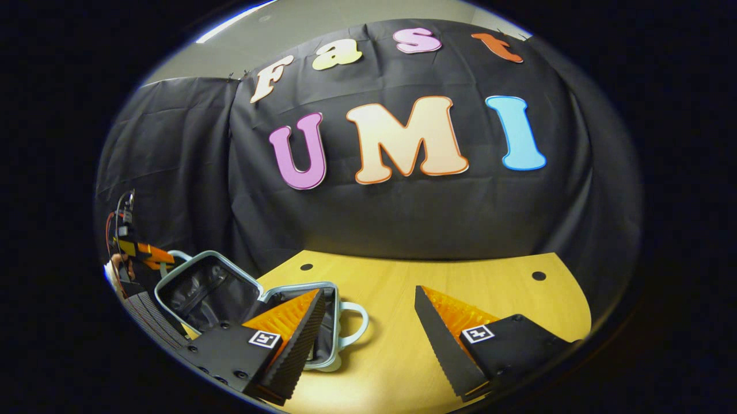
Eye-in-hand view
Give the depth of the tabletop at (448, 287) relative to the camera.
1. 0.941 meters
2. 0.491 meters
2
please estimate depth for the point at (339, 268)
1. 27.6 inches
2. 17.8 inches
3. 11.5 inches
1
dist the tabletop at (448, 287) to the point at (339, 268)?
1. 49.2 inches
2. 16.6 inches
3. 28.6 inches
2
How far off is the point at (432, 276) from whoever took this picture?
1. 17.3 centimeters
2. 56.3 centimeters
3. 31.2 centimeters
2
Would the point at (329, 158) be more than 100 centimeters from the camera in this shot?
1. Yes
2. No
2
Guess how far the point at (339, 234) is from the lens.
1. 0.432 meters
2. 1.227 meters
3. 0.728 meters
3
